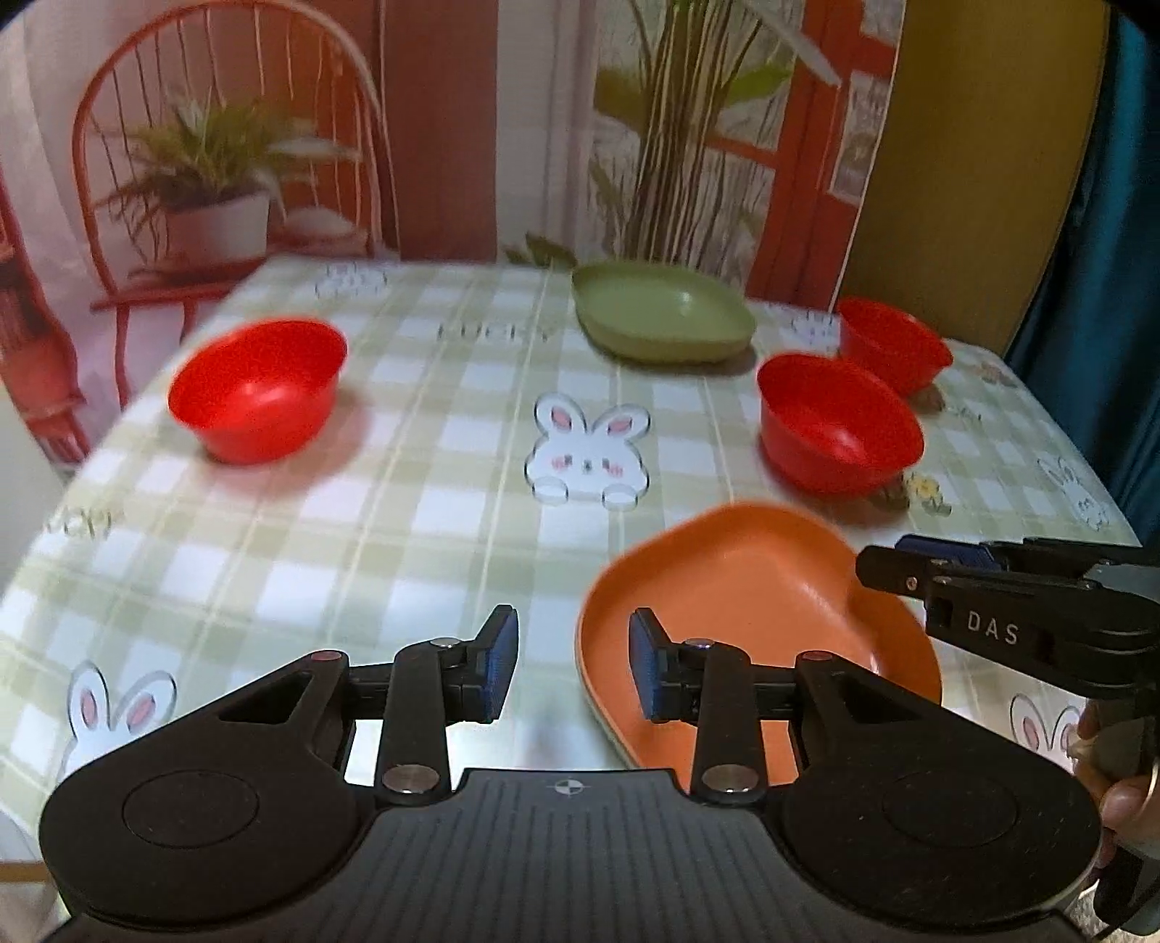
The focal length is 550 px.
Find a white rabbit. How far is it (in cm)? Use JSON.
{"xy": [588, 450], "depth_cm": 30.8}
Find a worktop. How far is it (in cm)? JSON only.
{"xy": [407, 508], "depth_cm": 26.6}
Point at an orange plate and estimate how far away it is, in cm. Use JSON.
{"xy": [755, 603], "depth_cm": 23.6}
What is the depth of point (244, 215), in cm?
45.8
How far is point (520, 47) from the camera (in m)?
0.360
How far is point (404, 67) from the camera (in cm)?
36.2
